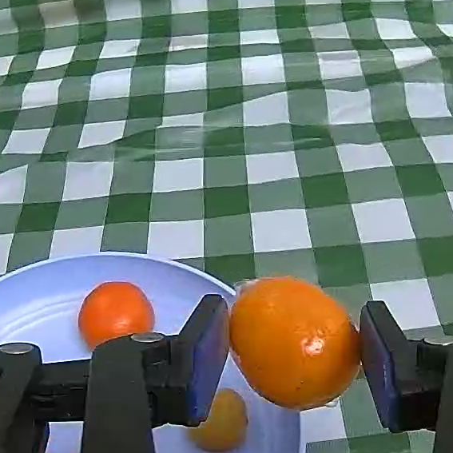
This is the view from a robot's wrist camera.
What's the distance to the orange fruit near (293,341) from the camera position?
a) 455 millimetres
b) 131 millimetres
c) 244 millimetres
b)
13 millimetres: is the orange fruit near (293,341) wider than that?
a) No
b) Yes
b)
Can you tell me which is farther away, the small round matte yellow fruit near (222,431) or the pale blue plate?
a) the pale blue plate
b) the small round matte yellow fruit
a)
